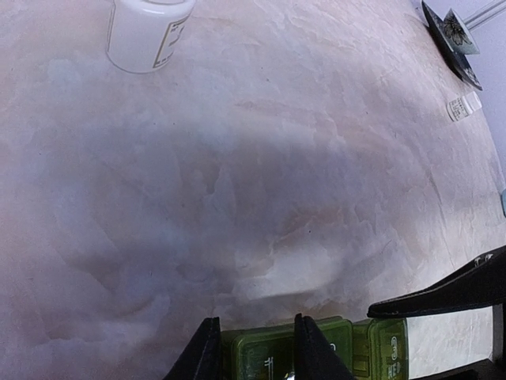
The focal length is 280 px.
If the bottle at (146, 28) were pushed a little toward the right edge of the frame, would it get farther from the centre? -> no
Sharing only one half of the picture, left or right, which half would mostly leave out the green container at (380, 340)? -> left
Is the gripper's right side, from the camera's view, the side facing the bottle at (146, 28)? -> no
